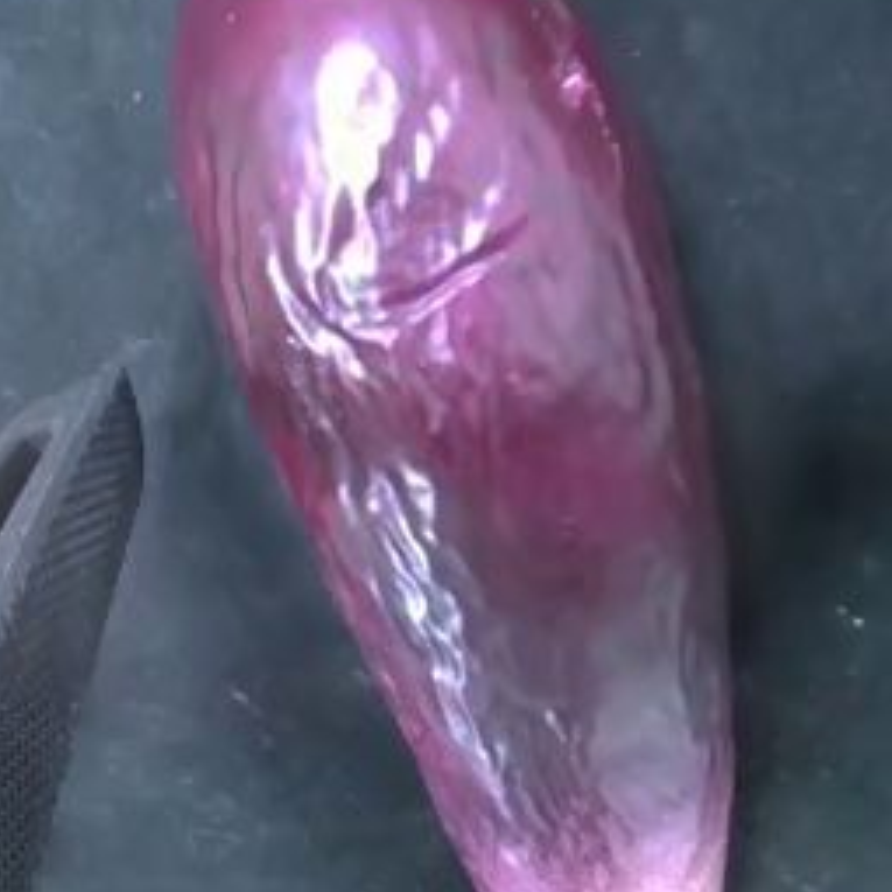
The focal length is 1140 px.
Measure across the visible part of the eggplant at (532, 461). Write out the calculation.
Real span ≈ 3.9 cm
Edges: (312, 535), (700, 406)
Span in the image = sqrt((700 - 312)^2 + (535 - 406)^2) = 409 px
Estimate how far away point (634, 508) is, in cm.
10.4
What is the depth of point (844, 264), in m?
0.13
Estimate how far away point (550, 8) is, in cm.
9.5
